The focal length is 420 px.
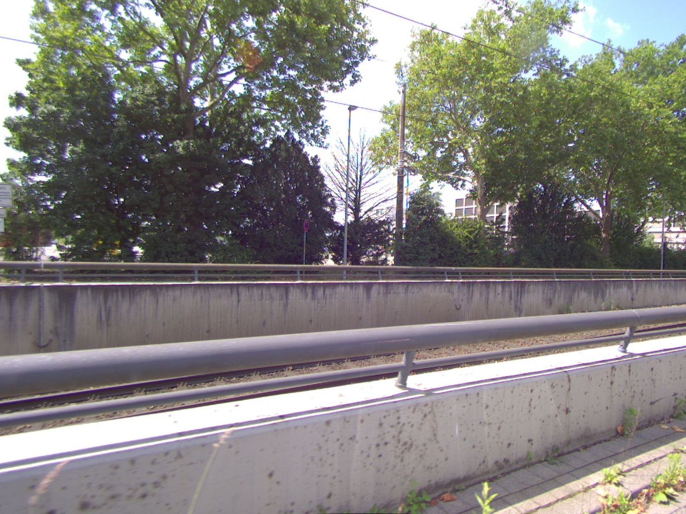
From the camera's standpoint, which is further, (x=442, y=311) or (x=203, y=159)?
(x=203, y=159)

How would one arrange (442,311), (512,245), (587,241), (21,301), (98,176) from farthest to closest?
(587,241) > (512,245) > (98,176) > (442,311) > (21,301)

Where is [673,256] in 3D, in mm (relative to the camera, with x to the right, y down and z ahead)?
(32754, -27, 39825)

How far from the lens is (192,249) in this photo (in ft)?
64.8

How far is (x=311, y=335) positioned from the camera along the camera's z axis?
10630 millimetres

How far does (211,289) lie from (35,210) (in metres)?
12.1

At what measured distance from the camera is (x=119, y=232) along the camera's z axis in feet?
61.2

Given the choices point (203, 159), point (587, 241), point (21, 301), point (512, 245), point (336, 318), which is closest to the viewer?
point (21, 301)

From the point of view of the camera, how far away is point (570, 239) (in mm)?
32027

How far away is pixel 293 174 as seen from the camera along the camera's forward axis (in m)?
21.5

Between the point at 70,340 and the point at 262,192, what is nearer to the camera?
the point at 70,340

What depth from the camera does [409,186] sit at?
23.8 meters

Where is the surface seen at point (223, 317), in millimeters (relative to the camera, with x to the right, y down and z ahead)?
(-2655, 1306, 9626)

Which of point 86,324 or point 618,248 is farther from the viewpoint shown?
point 618,248

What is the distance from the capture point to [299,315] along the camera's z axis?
10475 mm

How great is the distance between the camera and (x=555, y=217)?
102 ft

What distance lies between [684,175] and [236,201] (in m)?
31.4

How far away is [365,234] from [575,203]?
63.9 ft

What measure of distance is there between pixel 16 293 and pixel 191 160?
1131 cm

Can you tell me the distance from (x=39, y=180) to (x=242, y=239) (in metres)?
8.89

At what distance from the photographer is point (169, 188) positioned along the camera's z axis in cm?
1957

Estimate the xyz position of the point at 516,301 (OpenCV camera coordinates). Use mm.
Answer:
(5976, 1477, 14151)

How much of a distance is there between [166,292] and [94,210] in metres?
10.9
